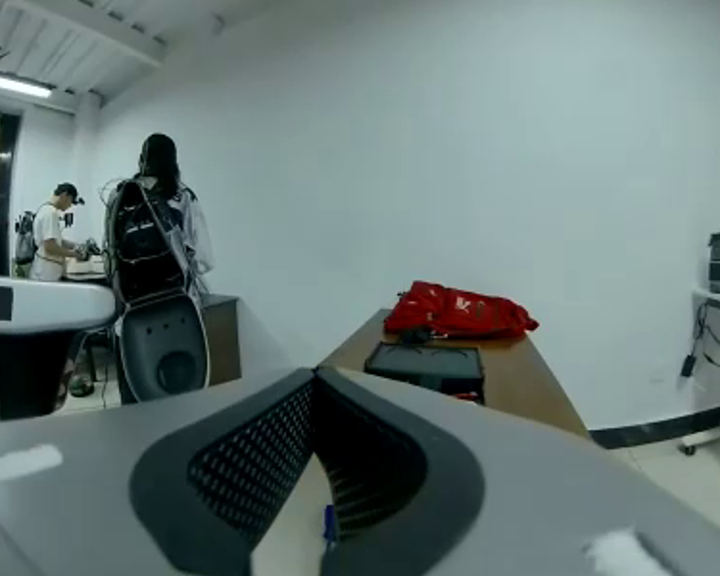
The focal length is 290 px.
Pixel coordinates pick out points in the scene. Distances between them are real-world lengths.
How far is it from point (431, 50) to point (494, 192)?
77.8cm

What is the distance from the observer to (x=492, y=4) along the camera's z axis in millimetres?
999

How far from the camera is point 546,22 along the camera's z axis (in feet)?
3.101

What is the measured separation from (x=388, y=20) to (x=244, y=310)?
188.9 centimetres

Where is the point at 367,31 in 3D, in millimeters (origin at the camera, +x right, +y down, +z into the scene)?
(86, -1372, 1210)

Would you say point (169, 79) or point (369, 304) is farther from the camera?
point (169, 79)

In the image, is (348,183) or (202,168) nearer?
(348,183)

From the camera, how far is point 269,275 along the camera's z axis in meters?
1.621

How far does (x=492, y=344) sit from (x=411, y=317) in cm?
28.3

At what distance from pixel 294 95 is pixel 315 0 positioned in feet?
2.253

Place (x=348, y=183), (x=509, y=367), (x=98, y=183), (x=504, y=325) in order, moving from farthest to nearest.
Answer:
(x=98, y=183) → (x=348, y=183) → (x=504, y=325) → (x=509, y=367)

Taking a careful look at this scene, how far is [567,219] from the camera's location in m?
1.118

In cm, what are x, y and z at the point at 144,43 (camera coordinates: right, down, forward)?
(-175.7, -198.8, 146.9)

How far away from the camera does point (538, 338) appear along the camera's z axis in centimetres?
123.3

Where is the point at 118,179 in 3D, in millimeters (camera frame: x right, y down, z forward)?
(-2259, -948, 2030)

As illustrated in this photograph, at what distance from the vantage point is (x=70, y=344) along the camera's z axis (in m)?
0.138

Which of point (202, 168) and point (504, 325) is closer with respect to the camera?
point (504, 325)

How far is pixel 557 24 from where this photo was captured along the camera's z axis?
93.0 centimetres

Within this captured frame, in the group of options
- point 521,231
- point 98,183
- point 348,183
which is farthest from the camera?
point 98,183

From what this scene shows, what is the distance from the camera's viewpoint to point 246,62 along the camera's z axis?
1459 mm

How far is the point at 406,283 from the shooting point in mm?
1386

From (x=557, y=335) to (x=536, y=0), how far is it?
1.613 metres

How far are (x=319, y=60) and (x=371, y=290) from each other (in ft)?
4.338
